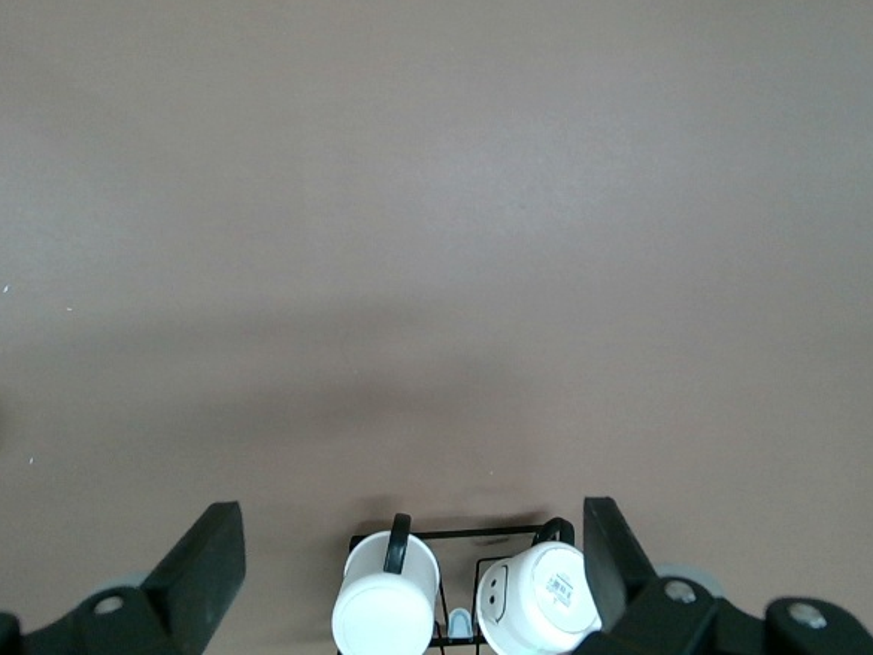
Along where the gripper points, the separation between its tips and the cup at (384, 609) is 287 millimetres.
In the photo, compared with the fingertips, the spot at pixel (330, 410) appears higher.
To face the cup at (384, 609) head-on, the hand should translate 43 millimetres left and 232 millimetres down.
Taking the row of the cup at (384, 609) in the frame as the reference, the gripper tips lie above it.
